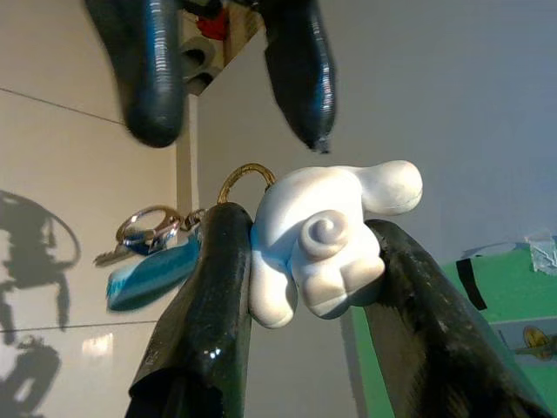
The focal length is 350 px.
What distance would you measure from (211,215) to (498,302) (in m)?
0.433

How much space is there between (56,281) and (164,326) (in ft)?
3.001

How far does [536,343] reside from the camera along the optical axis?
37.7 cm

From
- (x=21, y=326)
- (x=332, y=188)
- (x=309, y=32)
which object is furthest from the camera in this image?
(x=21, y=326)

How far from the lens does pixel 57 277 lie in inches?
32.36

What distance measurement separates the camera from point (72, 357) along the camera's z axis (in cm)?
80.0

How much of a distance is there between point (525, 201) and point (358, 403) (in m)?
0.361

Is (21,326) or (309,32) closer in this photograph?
(309,32)

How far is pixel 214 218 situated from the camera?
3.54 inches

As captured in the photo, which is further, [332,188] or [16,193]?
[16,193]

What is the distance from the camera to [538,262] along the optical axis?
39.1cm

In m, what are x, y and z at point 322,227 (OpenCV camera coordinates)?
(0.010, 0.005, 0.077)

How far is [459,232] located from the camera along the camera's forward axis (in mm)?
461

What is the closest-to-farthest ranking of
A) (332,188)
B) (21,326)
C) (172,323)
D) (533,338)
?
(172,323) → (332,188) → (533,338) → (21,326)

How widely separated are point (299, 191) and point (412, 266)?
29 mm

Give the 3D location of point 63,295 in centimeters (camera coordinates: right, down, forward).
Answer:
(-49.4, 20.4, 82.0)

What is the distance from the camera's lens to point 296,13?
148mm

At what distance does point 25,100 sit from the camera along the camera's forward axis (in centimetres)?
88.7

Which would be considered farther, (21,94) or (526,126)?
(21,94)

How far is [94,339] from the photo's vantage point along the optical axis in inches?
32.84

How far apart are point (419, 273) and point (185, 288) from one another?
0.148 ft

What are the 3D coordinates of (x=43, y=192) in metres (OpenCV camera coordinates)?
(-0.559, -0.036, 0.851)
